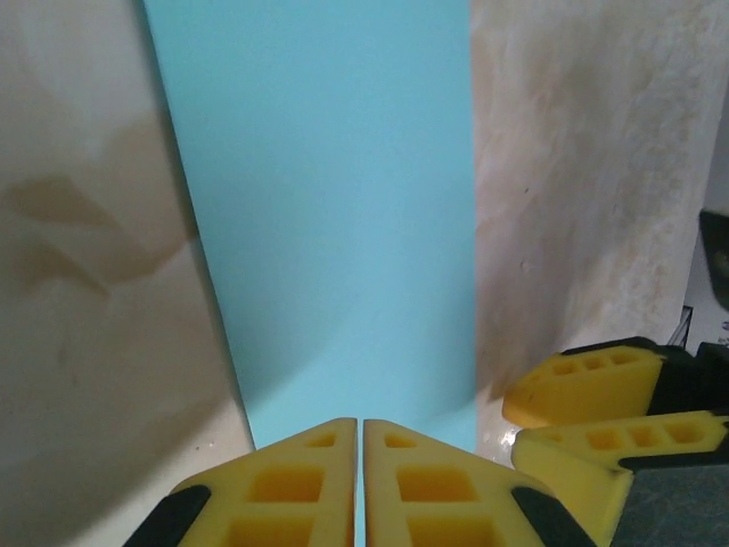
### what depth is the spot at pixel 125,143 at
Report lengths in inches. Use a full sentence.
The camera is separated from the spot at pixel 125,143 by 2.9 inches.

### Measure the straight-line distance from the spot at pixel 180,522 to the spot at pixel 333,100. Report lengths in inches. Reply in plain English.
Straight-line distance, the spot at pixel 180,522 to the spot at pixel 333,100: 3.4 inches.

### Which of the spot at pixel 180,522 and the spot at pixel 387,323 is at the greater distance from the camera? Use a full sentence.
In terms of distance to the camera, between the spot at pixel 180,522 and the spot at pixel 387,323 the larger belongs to the spot at pixel 387,323.

